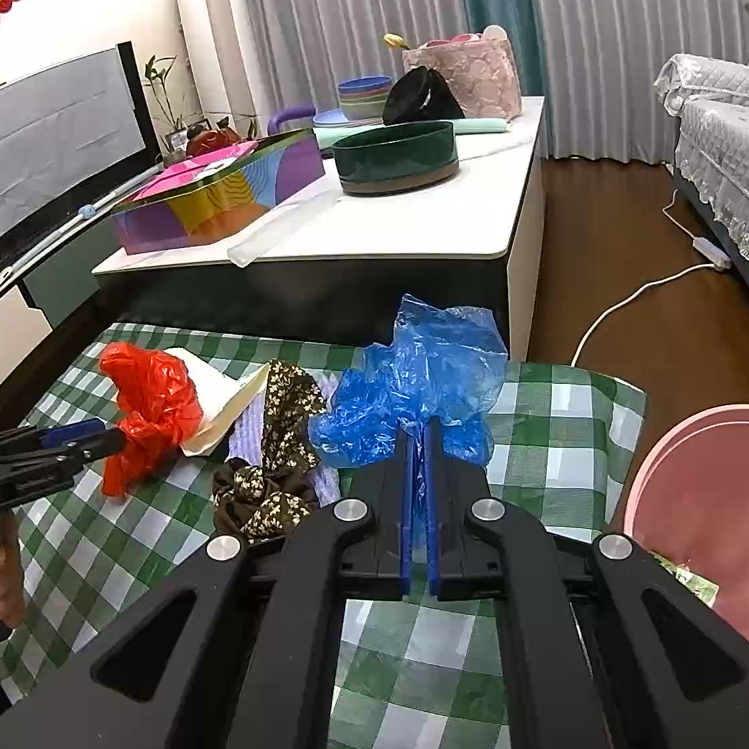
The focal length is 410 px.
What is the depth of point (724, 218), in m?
0.837
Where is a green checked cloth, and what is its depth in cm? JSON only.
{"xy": [418, 671], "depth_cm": 15.5}
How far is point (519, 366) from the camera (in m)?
0.322
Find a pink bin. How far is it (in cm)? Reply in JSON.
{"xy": [744, 494], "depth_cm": 29.1}
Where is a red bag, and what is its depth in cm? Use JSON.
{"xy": [156, 389], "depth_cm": 26.8}
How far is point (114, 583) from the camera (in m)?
0.198
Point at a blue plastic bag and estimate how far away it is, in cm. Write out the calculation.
Position in the image: (444, 359)
Endpoints: (343, 375), (493, 403)
Apparent size = √((493 − 343)² + (403 − 375)²) = 153 px
Physical size ≈ 5.4 cm
Distance from the camera = focal length × physical size ÷ apparent size = 410 × 5.4 ÷ 153 = 14.5 cm
